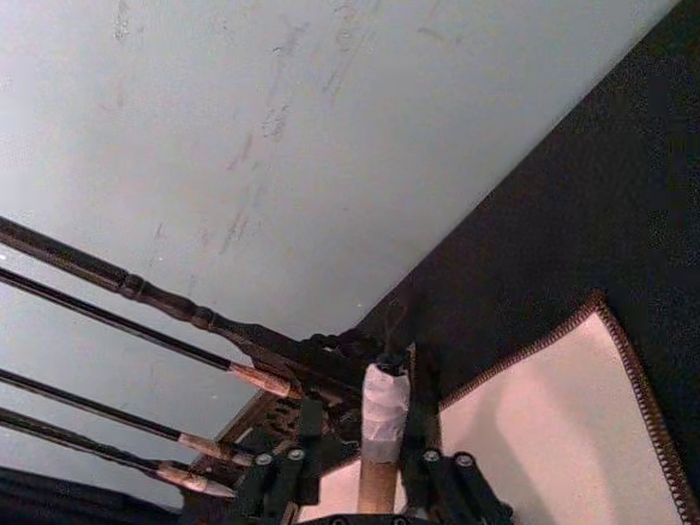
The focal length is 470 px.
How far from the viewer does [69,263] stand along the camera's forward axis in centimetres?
23.5

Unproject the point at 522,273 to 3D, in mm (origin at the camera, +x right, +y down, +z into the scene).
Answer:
(108, 7, 297)

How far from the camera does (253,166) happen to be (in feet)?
1.26

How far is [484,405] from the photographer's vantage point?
0.27 m

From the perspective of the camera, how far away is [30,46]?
12.82 inches

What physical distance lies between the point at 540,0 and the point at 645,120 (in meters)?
0.10

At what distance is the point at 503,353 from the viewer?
0.927 feet

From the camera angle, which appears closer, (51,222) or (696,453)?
(696,453)

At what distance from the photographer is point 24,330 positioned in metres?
0.58

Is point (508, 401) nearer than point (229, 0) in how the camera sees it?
Yes

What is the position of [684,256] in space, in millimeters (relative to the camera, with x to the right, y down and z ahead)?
(145, -3, 207)

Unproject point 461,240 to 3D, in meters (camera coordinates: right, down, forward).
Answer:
(0.089, -0.017, 0.380)

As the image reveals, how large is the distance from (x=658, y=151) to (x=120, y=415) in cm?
37.5

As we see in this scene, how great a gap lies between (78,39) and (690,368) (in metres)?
0.40

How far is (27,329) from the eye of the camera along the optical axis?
0.58 m

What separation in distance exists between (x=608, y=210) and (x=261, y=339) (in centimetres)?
20.2

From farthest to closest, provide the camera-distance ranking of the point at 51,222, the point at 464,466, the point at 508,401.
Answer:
the point at 51,222 → the point at 508,401 → the point at 464,466

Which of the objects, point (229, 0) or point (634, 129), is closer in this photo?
point (634, 129)

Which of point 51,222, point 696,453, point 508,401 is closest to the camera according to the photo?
point 696,453

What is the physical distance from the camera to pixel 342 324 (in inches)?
20.41

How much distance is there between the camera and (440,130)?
0.35 m

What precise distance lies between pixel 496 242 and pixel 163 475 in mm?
338

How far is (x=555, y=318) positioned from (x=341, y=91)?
0.21 m
